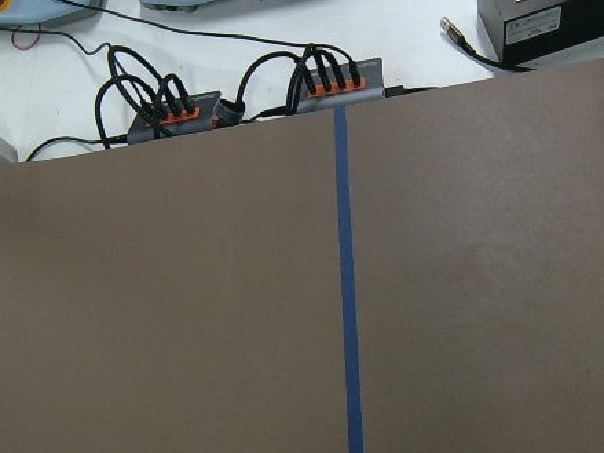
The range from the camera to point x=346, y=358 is 17.6 inches.
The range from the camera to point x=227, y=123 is 25.9 inches.
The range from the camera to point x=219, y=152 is 21.5 inches.
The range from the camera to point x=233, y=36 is 27.9 inches.
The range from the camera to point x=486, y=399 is 16.1 inches.
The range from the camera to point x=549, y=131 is 18.5 inches.
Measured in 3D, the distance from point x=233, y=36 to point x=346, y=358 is 16.2 inches.
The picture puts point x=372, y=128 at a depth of 20.2 inches.
